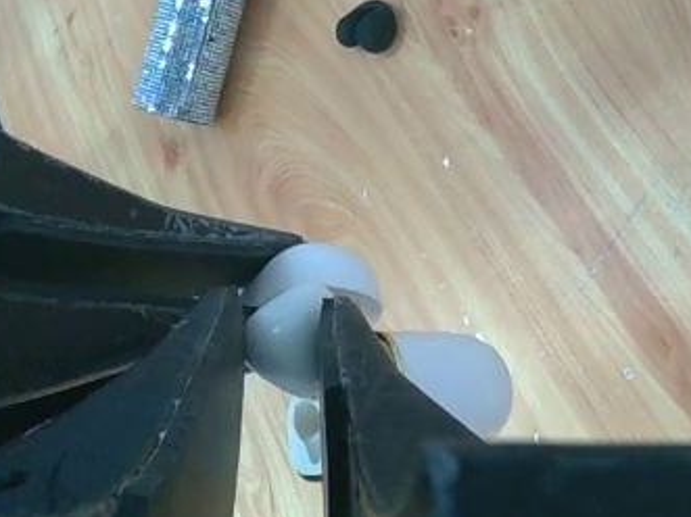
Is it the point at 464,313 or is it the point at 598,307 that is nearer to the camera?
the point at 598,307

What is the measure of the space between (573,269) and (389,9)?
131 mm

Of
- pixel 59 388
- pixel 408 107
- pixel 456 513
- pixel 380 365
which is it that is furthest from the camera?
pixel 408 107

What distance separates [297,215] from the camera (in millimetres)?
391

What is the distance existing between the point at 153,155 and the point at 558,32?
223 millimetres

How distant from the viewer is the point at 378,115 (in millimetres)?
367

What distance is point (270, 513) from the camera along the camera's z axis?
0.389m

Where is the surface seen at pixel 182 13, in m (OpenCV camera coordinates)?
(-0.073, -0.110, 0.394)

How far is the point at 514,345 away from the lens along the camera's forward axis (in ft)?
1.060

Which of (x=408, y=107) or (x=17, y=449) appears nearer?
(x=17, y=449)

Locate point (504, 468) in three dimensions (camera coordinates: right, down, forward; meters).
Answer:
(0.006, 0.008, 0.035)

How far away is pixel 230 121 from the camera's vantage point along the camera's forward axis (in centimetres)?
42.2

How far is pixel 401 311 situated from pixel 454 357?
18.7cm

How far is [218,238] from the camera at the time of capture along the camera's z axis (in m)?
0.164

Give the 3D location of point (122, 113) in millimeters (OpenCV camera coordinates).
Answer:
(-120, -78, 475)

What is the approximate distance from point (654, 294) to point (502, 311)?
55 millimetres

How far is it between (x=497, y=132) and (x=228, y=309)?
8.60 inches

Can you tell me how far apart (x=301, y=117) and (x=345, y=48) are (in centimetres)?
3.6

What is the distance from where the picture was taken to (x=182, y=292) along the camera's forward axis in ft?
0.546

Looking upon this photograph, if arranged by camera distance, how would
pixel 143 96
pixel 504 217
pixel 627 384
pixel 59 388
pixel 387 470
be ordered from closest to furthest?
pixel 387 470, pixel 59 388, pixel 627 384, pixel 504 217, pixel 143 96

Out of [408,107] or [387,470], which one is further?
[408,107]

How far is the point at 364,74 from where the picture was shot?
0.374 m

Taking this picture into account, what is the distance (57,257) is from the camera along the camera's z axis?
14.1 centimetres
